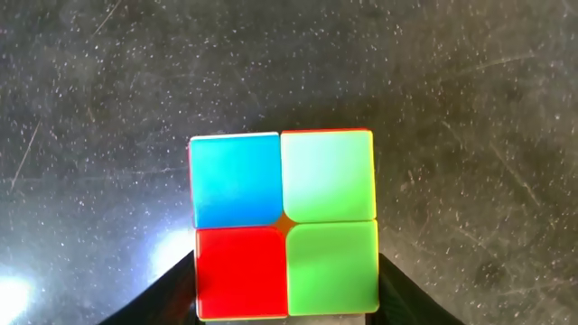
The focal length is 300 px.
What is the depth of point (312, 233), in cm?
7.9
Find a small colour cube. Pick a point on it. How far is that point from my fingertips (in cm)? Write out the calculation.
Where the fingertips would meet: at (288, 256), depth ≈ 9.9 cm
Small colour cube: at (236, 161), depth ≈ 8.0 cm
Forward = object depth − fingertip depth = 8.0 − 9.9 = -1.9 cm
Right of the fingertips ≈ -1.4 cm
Down from the fingertips ≈ -3.2 cm
Total distance = √(forward² + right² + down²) = √((-1.9)² + (-1.4)² + (-3.2)²) = 4.0 cm
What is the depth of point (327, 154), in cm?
8.0
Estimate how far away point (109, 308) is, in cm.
12.9
